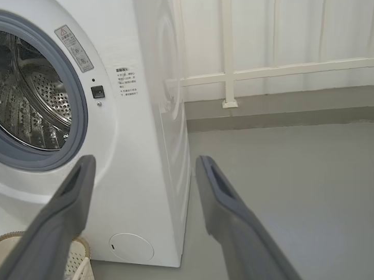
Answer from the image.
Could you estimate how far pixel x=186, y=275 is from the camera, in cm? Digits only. 60.8
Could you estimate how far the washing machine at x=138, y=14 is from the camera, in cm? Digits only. 34.9
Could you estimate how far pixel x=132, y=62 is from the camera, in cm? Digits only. 37.2
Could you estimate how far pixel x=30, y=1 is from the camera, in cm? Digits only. 34.3
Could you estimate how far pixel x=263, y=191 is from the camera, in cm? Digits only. 84.4
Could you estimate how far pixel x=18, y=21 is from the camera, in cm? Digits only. 35.9
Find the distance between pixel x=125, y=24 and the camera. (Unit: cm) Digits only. 34.4
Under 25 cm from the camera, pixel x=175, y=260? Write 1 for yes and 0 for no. 0
